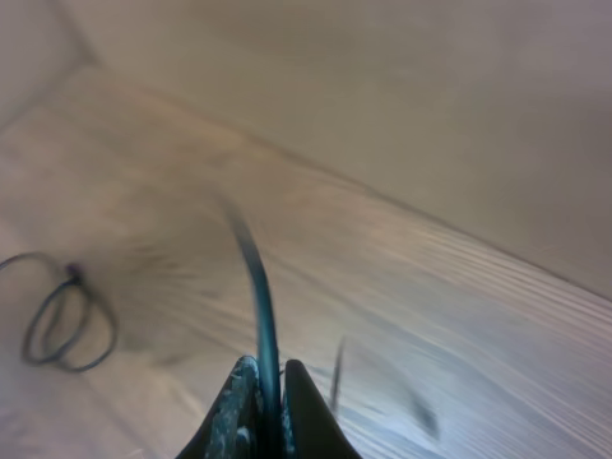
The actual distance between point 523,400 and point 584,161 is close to 25.9 centimetres.
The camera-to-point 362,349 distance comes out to 51.1 centimetres.
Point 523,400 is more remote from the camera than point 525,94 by 9.0 centimetres.
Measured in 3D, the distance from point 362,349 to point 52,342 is 43.4 centimetres.
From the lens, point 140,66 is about 78.6 centimetres away.
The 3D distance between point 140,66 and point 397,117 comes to 55.6 centimetres.
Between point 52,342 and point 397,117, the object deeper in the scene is point 52,342.
